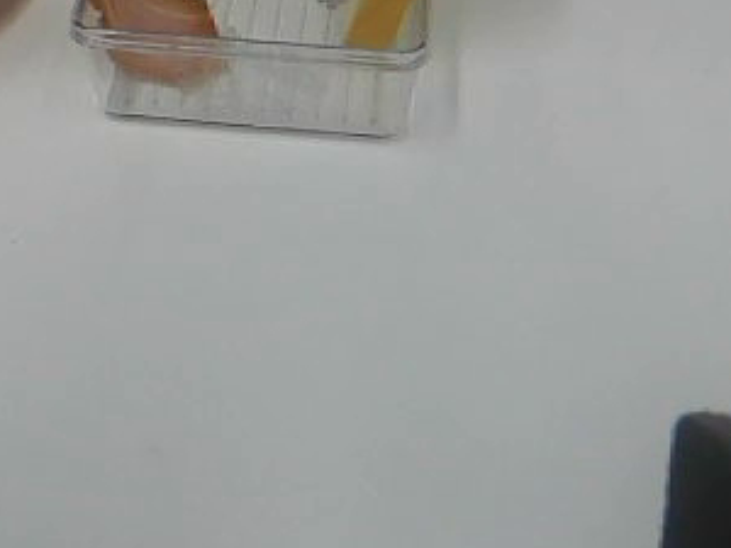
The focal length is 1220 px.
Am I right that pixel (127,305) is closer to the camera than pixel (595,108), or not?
yep
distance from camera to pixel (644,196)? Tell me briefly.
Around 46.4 centimetres.
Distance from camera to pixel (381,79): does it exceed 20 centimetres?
yep
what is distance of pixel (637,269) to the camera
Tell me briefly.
Roughly 44.2 centimetres from the viewpoint.
